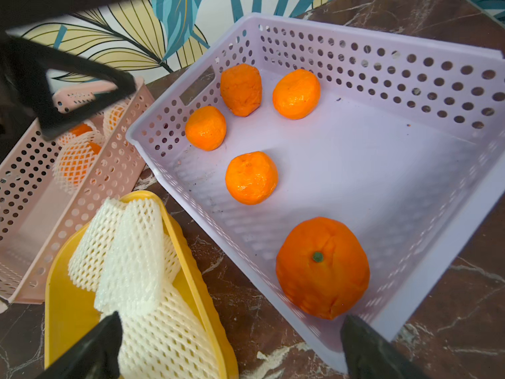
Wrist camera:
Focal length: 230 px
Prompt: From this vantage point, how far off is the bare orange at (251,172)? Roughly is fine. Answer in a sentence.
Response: The distance from the camera to the bare orange at (251,172) comes out to 26 centimetres.

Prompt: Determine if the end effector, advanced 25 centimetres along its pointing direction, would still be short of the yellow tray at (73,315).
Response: no

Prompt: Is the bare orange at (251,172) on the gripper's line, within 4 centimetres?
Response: yes

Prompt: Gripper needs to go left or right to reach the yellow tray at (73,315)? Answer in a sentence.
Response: Relative to the gripper, the yellow tray at (73,315) is on the left.

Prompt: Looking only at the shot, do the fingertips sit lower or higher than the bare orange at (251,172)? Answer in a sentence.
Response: The fingertips are lower in the shot.

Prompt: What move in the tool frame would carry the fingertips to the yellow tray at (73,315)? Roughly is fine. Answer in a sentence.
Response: The TCP reaches the yellow tray at (73,315) after a tool-frame translation of 18 centimetres to the left, 14 centimetres down and 11 centimetres forward.

